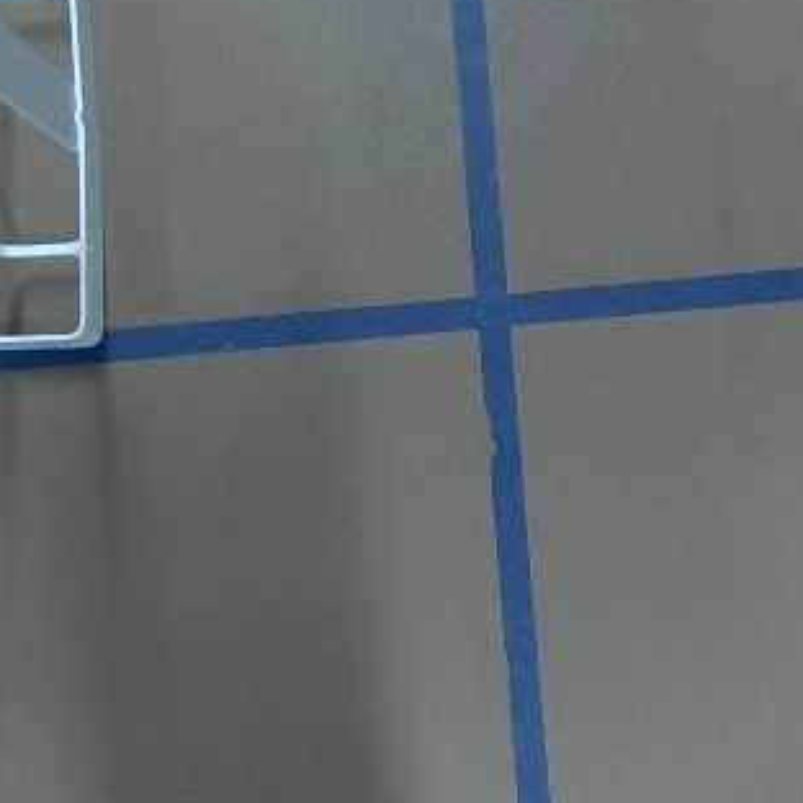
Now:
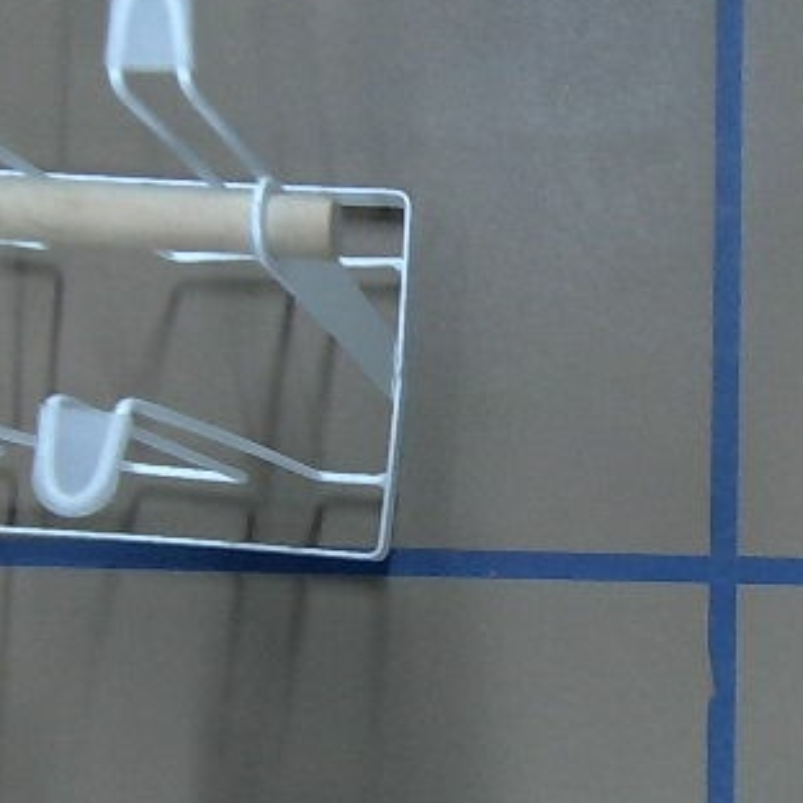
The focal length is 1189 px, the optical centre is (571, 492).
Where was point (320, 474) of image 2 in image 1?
[10, 250]
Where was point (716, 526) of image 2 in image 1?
[481, 262]
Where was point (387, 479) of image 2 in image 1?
[82, 247]
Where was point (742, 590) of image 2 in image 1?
[517, 333]
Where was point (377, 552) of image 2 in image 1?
[80, 331]
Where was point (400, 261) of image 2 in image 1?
out of view
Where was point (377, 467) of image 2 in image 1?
[70, 233]
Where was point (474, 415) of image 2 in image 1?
[185, 164]
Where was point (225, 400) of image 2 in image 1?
out of view
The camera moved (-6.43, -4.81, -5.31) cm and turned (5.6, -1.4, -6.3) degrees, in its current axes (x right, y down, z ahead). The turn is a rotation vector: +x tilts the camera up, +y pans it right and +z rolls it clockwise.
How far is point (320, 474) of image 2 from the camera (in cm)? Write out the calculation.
Match in image 1: (10, 250)
Lens distortion: small
Corrected for the turn = (10, 250) rotated by (-5.6, 1.4, 6.3) degrees = (77, 314)
Parallax in x = 77 - 320 = -243 px
Pixels from centre = 77 - 571 = -494 px
Depth = (focal length * move right - pixels from centre * move ahead) / parallax = (1189 * (-6.43) - (-494) * (-5.31)) / (-243) = (-7645.27 - 2623.14) / (-243) = -10268.41 / (-243) = 42.3 cm
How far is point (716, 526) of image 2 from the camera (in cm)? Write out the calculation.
Match in image 1: (481, 262)
Lens distortion: small
Corrected for the turn = (481, 262) rotated by (-5.6, 1.4, 6.3) degrees = (530, 374)
Parallax in x = 530 - 716 = -186 px
Pixels from centre = 530 - 571 = -41 px
Depth = (focal length * move right - pixels from centre * move ahead) / parallax = (1189 * (-6.43) - (-41) * (-5.31)) / (-186) = (-7645.27 - 217.71) / (-186) = -7862.98 / (-186) = 42.3 cm
